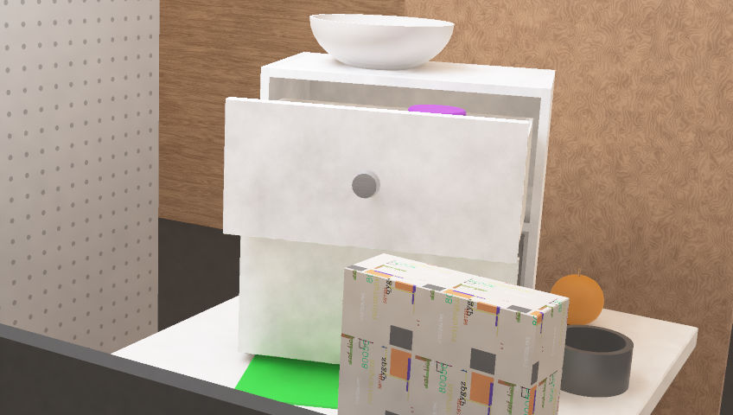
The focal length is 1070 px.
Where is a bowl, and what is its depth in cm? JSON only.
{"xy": [380, 39], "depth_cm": 119.3}
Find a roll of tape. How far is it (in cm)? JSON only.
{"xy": [595, 366], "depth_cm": 112.4}
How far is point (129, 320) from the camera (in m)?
1.739
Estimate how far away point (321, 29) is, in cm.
122.4
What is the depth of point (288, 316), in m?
1.153
